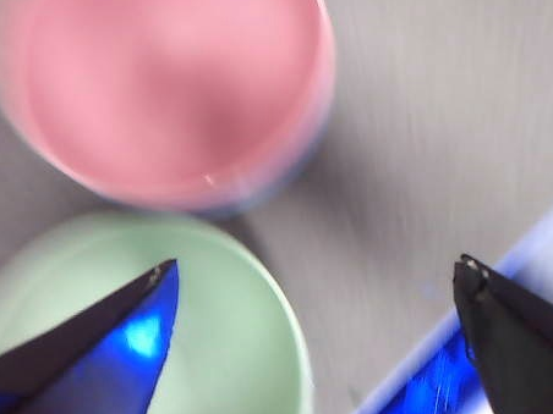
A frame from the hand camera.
offset from gripper axis to the red bowl located at (167, 53) (meters; positive means right and down): -0.088, -0.019
the green bowl located at (211, 357) in-plane TCP correction (meters; count right and down as positive): -0.058, 0.136
the red bowl located at (167, 53) ahead of fingertips along the approach axis (meters): 0.211
the green bowl located at (211, 357) forward separation from the gripper tips along the gripper's axis (meters): 0.135
